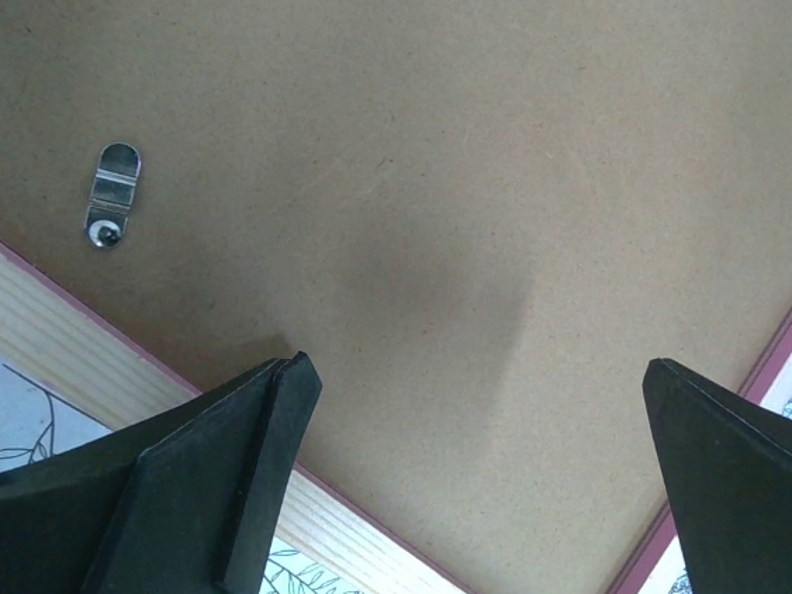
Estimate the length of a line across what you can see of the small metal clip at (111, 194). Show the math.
Actual span: about 2.4 cm
Edges: (98, 248), (125, 144)
Apparent span = sqrt((125 - 98)^2 + (248 - 144)^2) = 107 px
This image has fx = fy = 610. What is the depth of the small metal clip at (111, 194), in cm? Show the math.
Depth = focal length * actual span / apparent span = 610 * 2.4 / 107 = 13.7 cm
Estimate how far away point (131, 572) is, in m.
0.077
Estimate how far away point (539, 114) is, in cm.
18.4
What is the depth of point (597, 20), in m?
0.190
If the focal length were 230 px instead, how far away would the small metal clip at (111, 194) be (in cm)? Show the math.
Depth = focal length * actual span / apparent span = 230 * 2.4 / 107 = 5.2 cm
